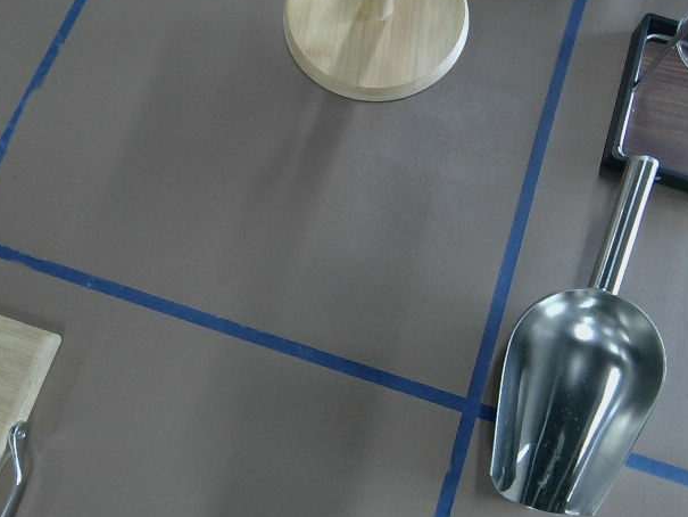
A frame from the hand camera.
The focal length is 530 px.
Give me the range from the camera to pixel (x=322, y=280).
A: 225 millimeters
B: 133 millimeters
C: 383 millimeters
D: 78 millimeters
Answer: C
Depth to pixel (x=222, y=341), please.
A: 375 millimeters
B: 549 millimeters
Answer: A
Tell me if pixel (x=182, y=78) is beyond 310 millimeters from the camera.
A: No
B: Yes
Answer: B
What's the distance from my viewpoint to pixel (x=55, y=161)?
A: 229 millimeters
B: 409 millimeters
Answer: B
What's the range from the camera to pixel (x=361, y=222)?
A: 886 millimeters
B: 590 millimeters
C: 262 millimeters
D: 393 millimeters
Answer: D
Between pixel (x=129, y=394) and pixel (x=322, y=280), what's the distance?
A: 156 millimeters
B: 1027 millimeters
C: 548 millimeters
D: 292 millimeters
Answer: A
